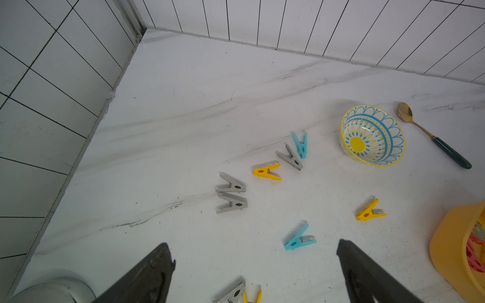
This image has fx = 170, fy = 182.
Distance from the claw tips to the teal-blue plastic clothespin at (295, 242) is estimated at 9.1 in.
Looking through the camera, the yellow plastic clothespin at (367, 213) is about 12.5 in away.
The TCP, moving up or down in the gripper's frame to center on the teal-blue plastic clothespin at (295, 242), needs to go 6.8 in down.
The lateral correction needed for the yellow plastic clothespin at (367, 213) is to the right.
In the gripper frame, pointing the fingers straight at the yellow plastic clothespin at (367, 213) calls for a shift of 8.6 in right and 6.0 in down.
